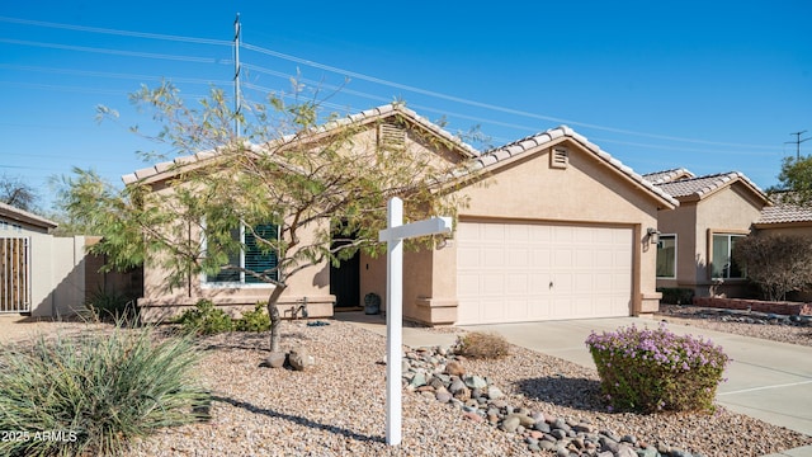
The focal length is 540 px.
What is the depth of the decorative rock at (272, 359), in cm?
726.2
